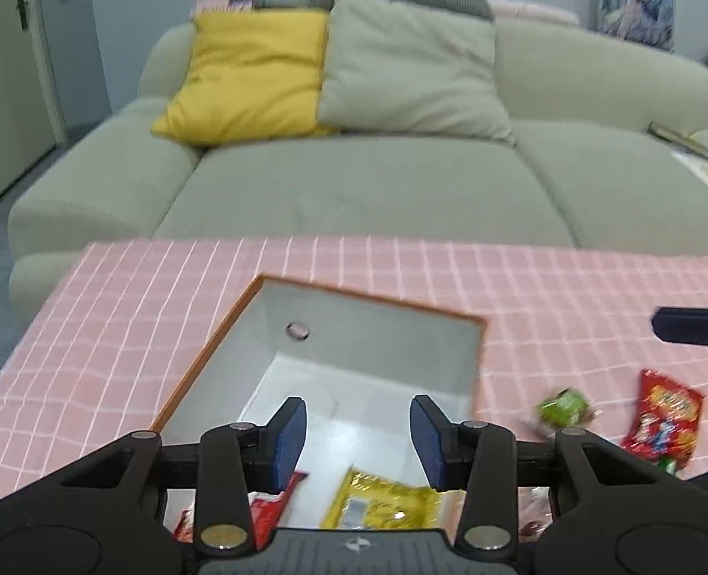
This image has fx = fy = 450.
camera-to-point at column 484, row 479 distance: 8 centimeters
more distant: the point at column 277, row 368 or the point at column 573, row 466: the point at column 277, row 368
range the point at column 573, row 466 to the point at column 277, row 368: 41 centimeters
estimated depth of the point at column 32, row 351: 47 centimeters
